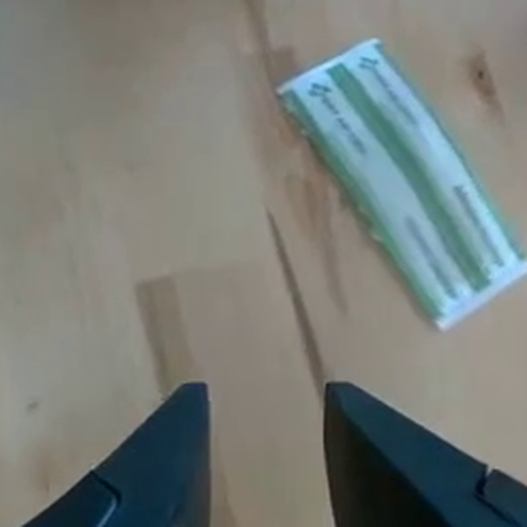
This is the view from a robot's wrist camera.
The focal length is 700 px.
Work out how long the green-striped strip at (x=403, y=178) is. Reply in plain English. Estimated 9.0cm.
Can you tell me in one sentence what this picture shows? A flat white packet with green stripes lies on a light wooden surface, with two dark gripper fingers reaching in from the bottom.
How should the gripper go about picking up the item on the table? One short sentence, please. Turn the gripper to line up with the tilted packet and pinch it gently across its narrow side.
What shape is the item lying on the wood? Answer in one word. Rectangular
